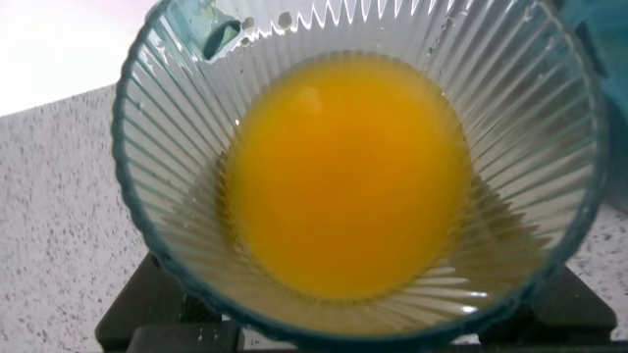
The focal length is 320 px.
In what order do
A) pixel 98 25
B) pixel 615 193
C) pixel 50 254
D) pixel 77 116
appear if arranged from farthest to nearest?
pixel 98 25
pixel 77 116
pixel 50 254
pixel 615 193

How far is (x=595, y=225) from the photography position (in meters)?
0.186

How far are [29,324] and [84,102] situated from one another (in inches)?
7.63

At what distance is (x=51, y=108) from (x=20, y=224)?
4.47 inches

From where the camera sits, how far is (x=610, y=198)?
180 mm

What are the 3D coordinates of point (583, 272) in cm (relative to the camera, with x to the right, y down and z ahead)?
(15.9, 5.6, 18.1)

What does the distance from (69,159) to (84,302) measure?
5.07 inches

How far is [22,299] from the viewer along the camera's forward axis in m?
0.250

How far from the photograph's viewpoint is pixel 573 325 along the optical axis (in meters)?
0.064

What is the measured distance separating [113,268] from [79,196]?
0.075 m

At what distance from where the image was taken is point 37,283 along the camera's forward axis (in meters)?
0.252

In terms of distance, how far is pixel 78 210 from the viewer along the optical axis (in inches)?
10.43

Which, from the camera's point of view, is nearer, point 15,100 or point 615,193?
point 615,193

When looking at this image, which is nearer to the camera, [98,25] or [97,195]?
[97,195]

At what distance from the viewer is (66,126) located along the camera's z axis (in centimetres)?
29.6

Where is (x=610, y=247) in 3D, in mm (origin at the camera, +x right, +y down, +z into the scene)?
(175, 42, 181)

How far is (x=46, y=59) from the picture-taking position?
0.320m
